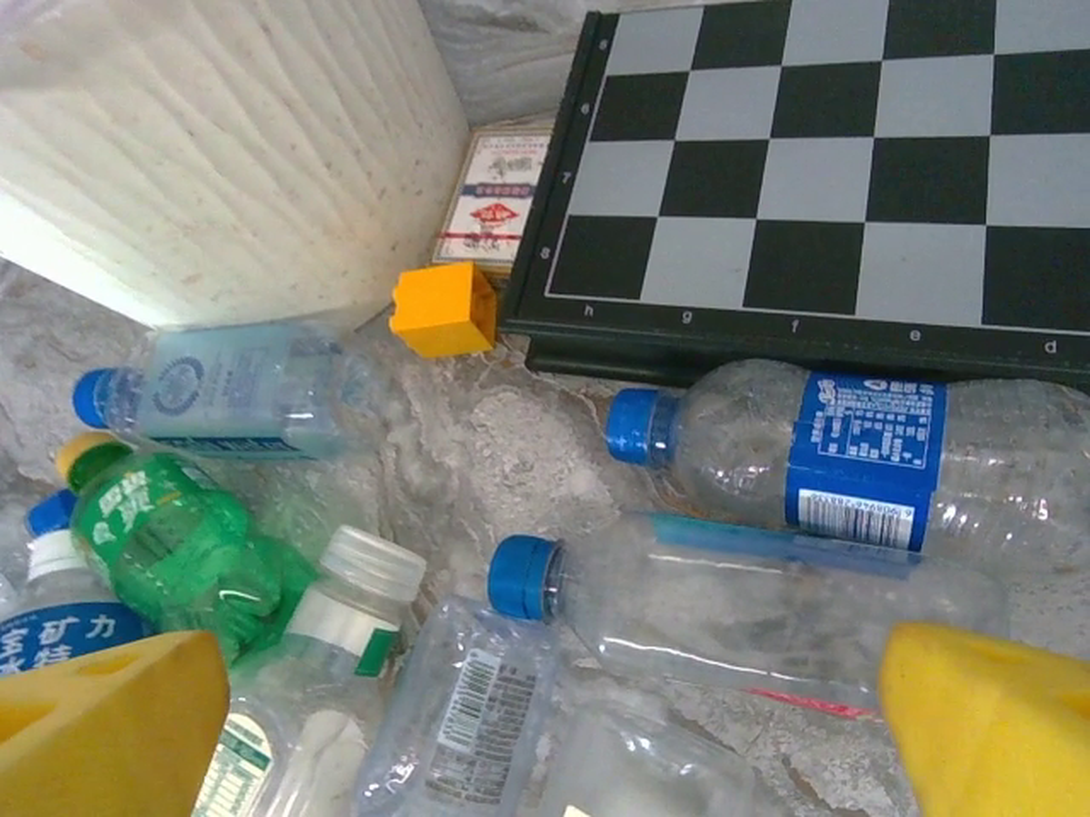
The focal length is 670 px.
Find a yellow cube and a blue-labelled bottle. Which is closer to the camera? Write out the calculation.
Yellow cube: pixel (445, 305), depth ≈ 30.4 cm
Blue-labelled bottle: pixel (966, 472), depth ≈ 19.0 cm
Compare the depths: 19.0 < 30.4
Closer to the camera: blue-labelled bottle
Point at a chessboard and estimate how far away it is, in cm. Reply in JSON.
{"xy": [820, 182], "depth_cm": 26.0}
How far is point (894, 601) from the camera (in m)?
0.192
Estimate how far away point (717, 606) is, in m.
0.203
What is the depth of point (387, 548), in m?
0.257
